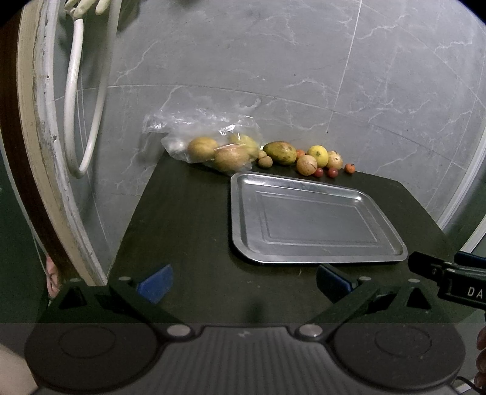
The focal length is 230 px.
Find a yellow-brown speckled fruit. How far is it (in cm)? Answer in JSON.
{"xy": [282, 152], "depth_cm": 47.4}
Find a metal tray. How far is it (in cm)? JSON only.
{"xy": [284, 220], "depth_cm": 38.1}
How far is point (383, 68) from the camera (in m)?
0.382
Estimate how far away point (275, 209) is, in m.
0.397
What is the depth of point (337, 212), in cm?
42.5
